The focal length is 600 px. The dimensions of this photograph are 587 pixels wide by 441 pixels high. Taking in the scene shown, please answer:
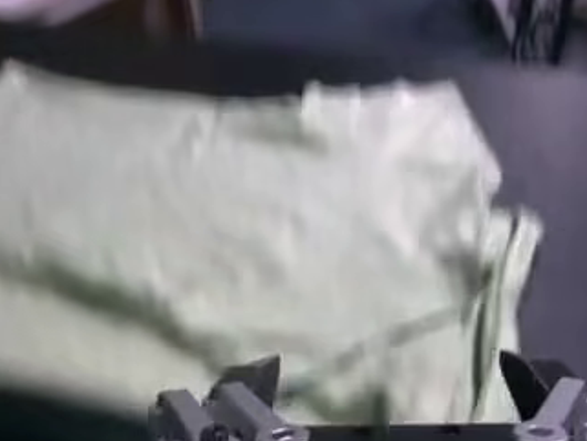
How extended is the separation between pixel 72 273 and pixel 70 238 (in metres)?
0.038

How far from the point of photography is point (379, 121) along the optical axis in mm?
558

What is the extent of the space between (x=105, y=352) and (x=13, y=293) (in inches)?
3.36

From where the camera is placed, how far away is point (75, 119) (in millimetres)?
597

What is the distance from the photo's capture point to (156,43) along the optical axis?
0.786 m

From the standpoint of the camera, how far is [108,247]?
42.0cm

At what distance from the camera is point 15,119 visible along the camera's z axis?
605 mm

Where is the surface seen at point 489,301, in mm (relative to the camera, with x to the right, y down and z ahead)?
(120, 49, 358)

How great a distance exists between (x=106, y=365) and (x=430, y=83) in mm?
459

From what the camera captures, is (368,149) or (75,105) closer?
(368,149)

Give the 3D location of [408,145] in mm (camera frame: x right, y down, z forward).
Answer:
(102, -66, 522)

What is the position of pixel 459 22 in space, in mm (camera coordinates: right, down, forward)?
(962, -1136, 3384)

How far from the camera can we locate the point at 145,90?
664 mm

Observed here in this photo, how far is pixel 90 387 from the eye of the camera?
0.332 m

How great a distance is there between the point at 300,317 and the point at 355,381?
5.9 centimetres

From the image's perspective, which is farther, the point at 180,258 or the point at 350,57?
the point at 350,57

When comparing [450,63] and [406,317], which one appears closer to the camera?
[406,317]

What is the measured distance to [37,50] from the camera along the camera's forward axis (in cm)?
77.0

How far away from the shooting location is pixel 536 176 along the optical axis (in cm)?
49.3

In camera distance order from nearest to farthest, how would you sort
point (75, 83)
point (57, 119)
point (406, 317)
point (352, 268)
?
point (406, 317) < point (352, 268) < point (57, 119) < point (75, 83)

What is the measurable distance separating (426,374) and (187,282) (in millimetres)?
161

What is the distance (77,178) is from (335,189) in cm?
20.8

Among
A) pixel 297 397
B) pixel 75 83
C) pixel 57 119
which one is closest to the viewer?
pixel 297 397
